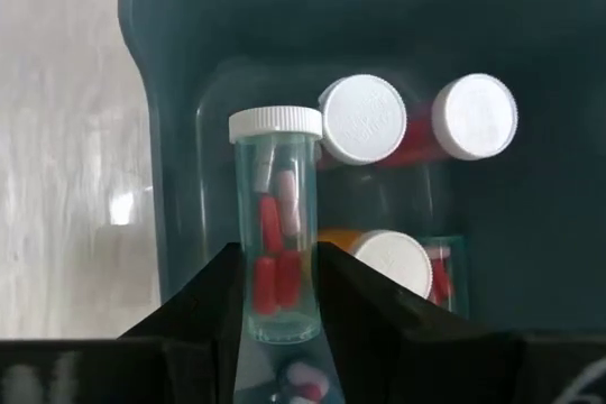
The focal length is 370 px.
What's the camera's distance to the bottle @ <274, 132>? Give it in centimeters. Round it.
9 cm
What would you say the width of the bottle @ <274, 132> is? Give it in centimeters. Round it.
2 cm
How long is the bottle @ <274, 132> in actual size? Give it in centimeters. Round it.
6 cm
